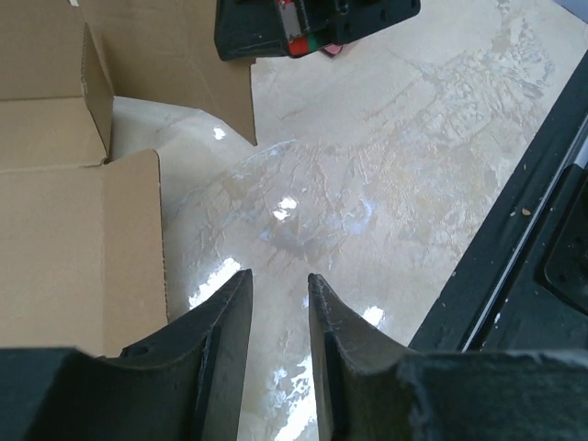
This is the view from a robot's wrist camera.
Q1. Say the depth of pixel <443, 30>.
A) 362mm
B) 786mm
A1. A) 362mm

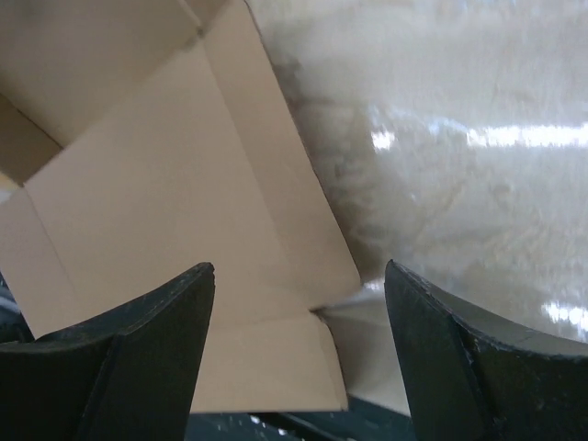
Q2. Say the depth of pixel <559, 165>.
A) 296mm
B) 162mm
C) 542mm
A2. B) 162mm

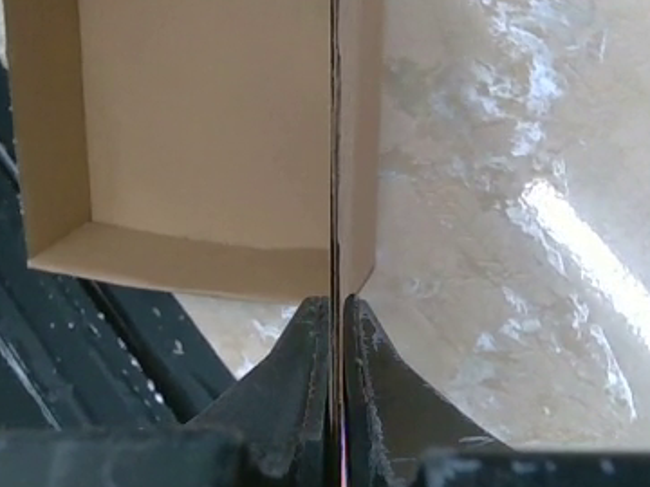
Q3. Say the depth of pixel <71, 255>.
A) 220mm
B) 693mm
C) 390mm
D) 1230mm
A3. C) 390mm

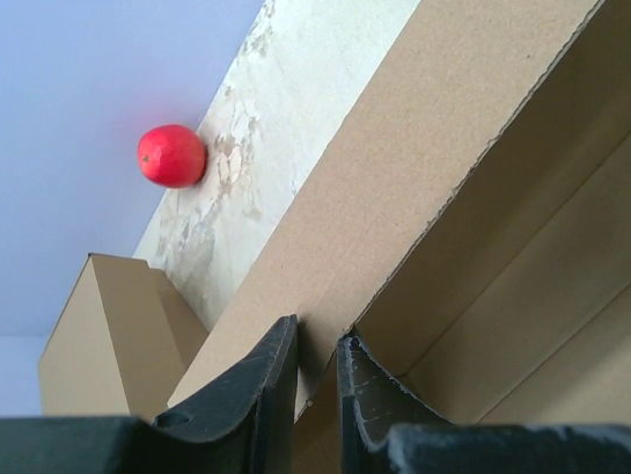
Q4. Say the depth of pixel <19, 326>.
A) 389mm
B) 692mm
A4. B) 692mm

